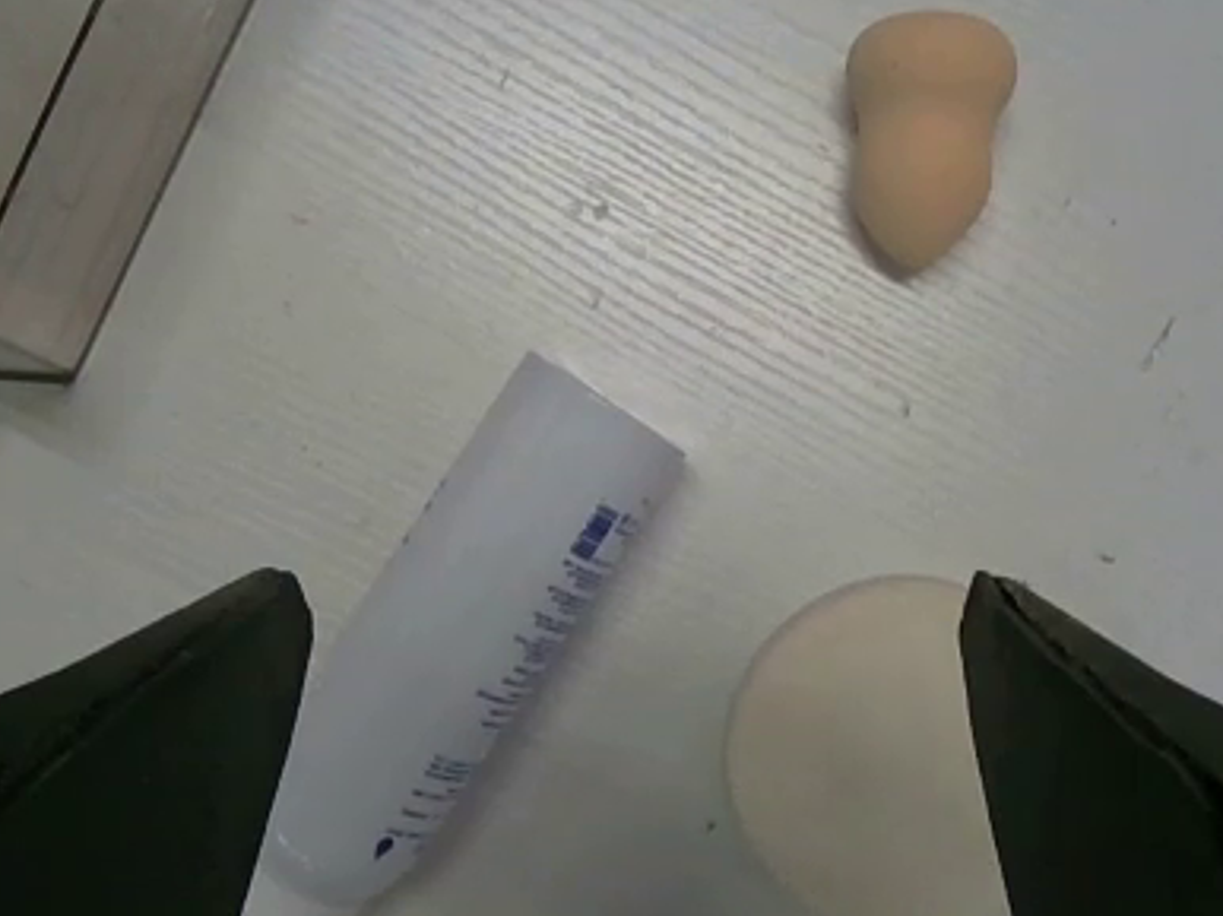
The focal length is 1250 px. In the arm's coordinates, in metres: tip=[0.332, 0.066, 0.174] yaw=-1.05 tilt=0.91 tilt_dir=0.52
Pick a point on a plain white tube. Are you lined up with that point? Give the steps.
Plain white tube: at (448, 648)
Where the gripper would land, going straight down: (667, 545)
Offset right in the image ≈ -0.046 m
Offset up in the image ≈ -0.021 m
Image right, in the arm's axes = (cos(yaw), sin(yaw)) = (cos(-1.05), sin(-1.05)) = (0.498, -0.867)
Image up, in the arm's axes = (-sin(yaw), cos(yaw)) = (0.867, 0.498)
Move = offset right × image right + offset up × image up = -0.046 × (0.498, -0.867) + (-0.021) × (0.867, 0.498) = (-0.041, 0.029) m
Goal = tip + move = (0.332, 0.066) + (-0.041, 0.029) = (0.291, 0.095) m
Length of the move = √((-0.041)² + 0.029²) = 0.050 m
Lined up (within 0.02 m)? 0.050 ≥ 0.02, so no
